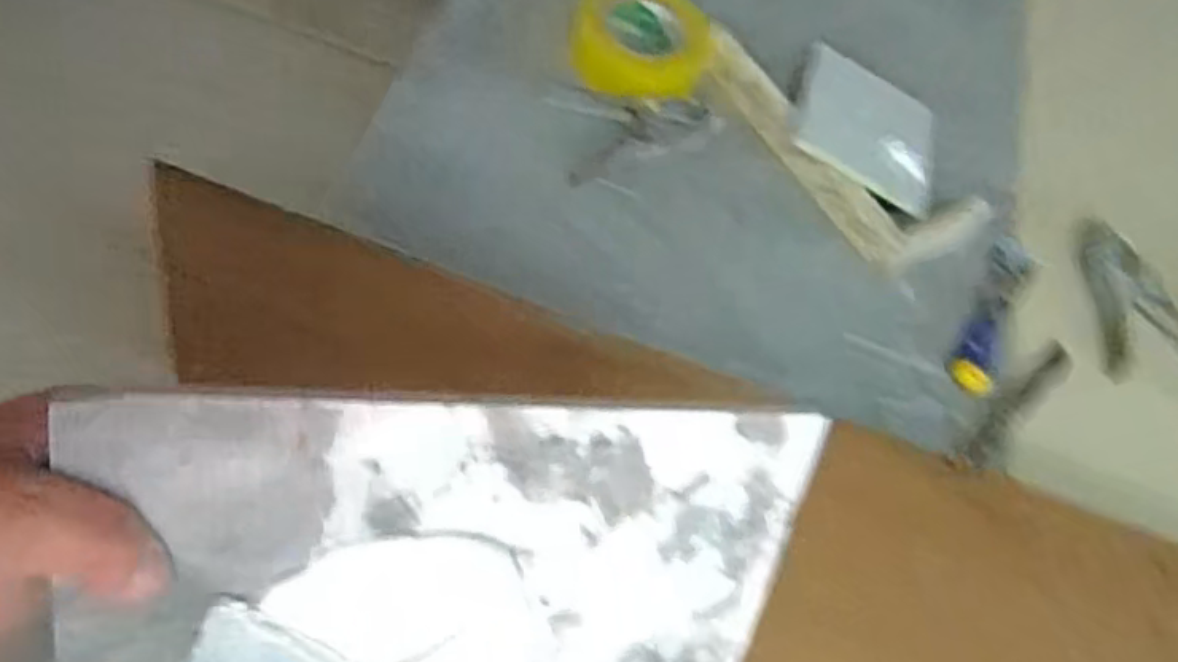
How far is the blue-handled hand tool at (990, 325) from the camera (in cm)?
80.0
